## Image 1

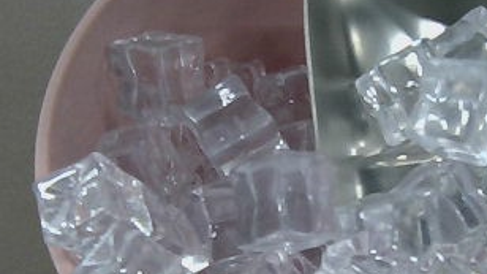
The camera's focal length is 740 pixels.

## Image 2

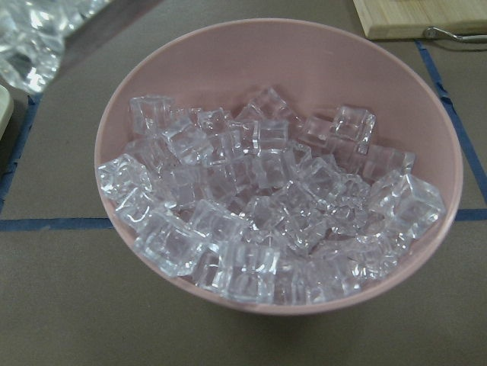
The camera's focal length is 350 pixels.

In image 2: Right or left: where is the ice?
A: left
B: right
A

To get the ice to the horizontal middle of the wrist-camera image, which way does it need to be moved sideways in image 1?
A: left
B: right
B

